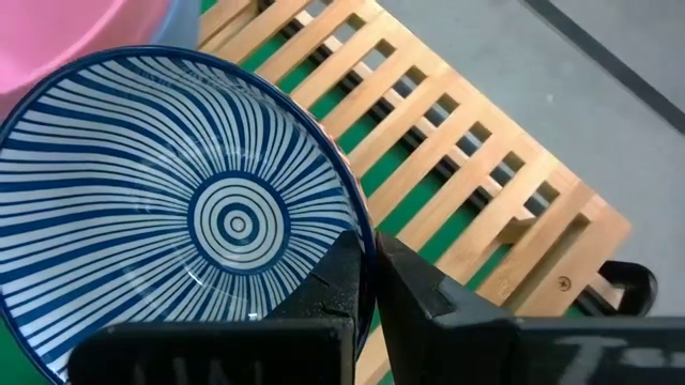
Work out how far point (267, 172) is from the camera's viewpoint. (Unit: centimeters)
13.1
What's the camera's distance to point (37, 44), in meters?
0.191
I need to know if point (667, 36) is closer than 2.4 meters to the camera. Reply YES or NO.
YES
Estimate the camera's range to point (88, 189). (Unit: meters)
0.131
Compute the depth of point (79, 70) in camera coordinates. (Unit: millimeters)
107
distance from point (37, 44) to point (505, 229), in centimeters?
29.2
